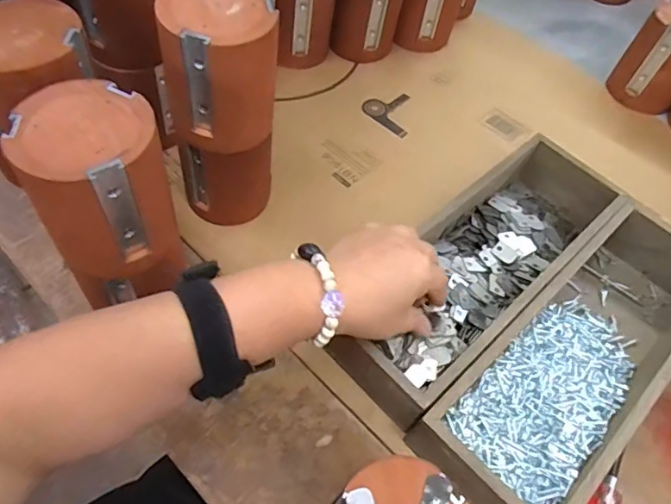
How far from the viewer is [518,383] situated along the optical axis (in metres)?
0.38

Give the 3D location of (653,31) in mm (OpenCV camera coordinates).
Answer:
(337, -235, 557)

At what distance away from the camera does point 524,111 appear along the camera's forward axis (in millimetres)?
595

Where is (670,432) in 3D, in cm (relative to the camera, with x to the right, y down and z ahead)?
(26.6, 14.3, 42.6)

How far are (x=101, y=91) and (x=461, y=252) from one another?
0.996 ft

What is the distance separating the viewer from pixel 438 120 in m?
0.57

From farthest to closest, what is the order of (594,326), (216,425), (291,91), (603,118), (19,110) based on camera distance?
(603,118) → (291,91) → (594,326) → (216,425) → (19,110)

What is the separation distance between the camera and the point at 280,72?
0.56 m

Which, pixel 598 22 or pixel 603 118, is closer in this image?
pixel 603 118

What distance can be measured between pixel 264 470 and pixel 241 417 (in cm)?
4.4

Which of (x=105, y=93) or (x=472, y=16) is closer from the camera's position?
(x=105, y=93)

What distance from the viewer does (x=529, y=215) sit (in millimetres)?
486

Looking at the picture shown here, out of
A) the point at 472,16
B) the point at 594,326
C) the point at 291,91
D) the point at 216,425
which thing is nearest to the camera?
the point at 216,425

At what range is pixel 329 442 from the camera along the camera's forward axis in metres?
0.39

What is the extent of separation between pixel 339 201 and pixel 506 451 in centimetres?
26.4

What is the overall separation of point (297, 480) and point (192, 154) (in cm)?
25.5

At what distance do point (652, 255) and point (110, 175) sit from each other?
442 mm

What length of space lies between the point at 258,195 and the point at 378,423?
217 millimetres

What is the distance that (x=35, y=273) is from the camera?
43.7 centimetres

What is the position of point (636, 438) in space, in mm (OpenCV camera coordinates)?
(237, 147, 422)

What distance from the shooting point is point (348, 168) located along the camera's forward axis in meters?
0.52

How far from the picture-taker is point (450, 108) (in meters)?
0.58
